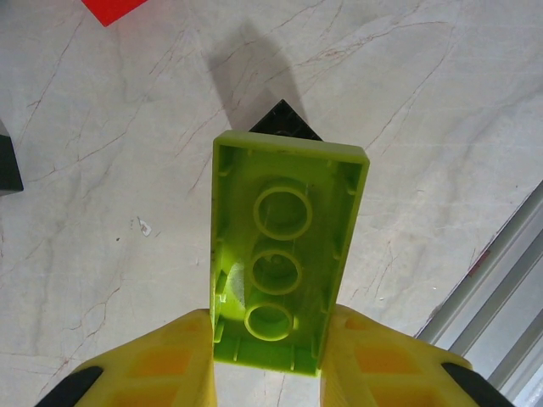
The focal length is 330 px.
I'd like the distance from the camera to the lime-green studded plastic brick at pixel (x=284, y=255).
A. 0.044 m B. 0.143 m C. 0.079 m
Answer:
C. 0.079 m
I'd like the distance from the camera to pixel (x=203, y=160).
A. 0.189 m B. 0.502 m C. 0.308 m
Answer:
A. 0.189 m
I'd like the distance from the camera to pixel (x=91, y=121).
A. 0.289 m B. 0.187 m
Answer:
B. 0.187 m
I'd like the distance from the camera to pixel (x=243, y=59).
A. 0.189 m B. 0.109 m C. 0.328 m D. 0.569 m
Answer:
A. 0.189 m
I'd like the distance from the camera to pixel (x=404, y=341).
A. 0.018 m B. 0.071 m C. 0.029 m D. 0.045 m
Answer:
B. 0.071 m
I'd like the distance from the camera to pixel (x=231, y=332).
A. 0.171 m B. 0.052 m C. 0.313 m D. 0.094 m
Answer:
D. 0.094 m
